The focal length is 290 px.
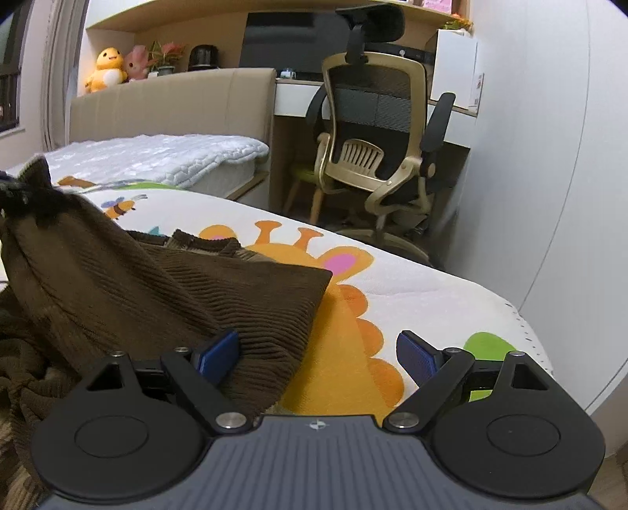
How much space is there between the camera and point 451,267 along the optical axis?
1.290m

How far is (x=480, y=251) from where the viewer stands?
1.013m

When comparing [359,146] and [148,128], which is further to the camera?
[148,128]

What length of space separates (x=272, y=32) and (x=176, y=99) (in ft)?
2.255

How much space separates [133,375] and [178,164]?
0.725 metres

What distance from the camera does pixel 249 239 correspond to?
0.293 meters

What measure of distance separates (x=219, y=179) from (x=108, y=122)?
1.103 m

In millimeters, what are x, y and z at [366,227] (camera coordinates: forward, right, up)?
(1387, 229, 190)

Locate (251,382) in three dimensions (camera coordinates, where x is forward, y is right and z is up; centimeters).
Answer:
(11.9, -3.0, -5.0)

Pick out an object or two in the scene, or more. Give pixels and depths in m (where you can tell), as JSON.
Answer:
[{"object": "white quilt", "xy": [157, 157]}, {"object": "brown ribbed knit sweater", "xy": [130, 283], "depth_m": 0.138}, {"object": "cartoon giraffe sheet", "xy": [412, 283], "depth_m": 0.265}, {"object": "white wall", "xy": [550, 157], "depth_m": 0.566}, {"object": "desk", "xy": [298, 98], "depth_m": 1.146}, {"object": "beige office chair", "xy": [377, 141], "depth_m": 1.033}]

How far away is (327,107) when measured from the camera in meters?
1.107

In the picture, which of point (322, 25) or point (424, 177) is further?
point (322, 25)

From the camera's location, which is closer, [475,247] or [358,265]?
[358,265]

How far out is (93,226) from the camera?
14.2 centimetres

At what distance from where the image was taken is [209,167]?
0.741 metres

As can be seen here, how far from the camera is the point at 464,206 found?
1.222 meters

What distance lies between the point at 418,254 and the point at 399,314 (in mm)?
1149

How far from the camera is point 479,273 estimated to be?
3.264ft
